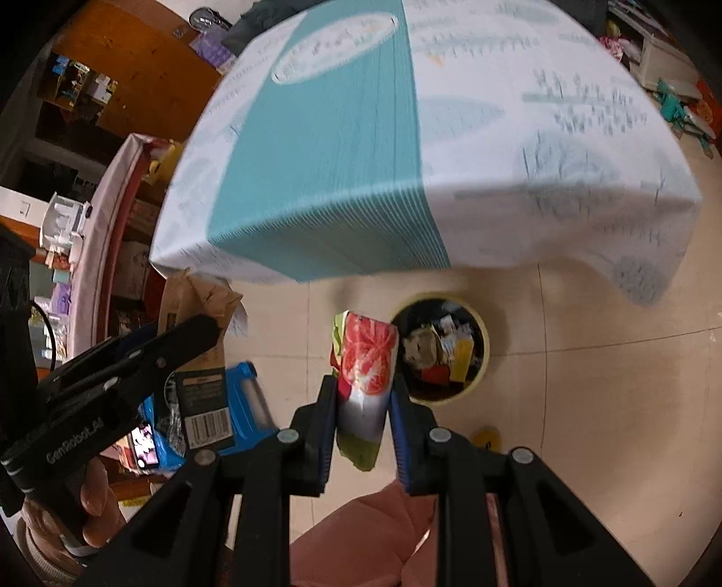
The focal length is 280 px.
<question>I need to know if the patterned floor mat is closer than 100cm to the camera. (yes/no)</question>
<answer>can't see any patterned floor mat</answer>
<question>The round yellow-rimmed trash bin is how far from the camera? No need to be exact.</question>
<answer>about 65cm</answer>
